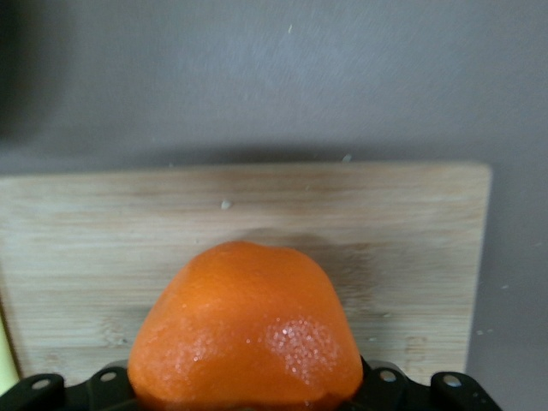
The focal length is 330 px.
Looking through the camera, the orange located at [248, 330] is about 9.9 cm away.
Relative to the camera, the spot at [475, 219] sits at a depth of 14.6 cm.
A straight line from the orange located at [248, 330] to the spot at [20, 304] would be 13.9 cm long.
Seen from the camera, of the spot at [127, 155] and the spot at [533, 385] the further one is the spot at [533, 385].
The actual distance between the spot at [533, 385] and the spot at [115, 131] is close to 25.7 cm.
